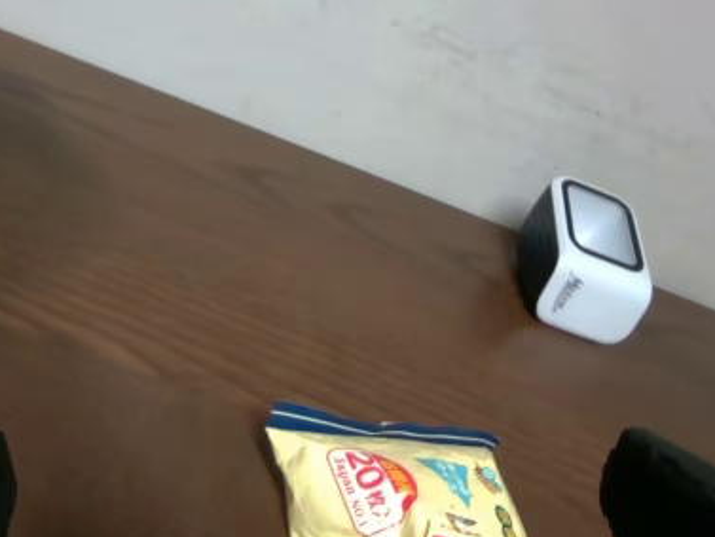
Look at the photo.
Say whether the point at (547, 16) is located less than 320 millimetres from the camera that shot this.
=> no
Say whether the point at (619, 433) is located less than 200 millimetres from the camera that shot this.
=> no
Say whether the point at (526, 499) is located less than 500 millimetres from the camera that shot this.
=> yes
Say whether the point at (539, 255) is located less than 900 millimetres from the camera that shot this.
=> yes
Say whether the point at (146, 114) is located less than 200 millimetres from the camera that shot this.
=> no
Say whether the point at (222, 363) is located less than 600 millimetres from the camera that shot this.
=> yes
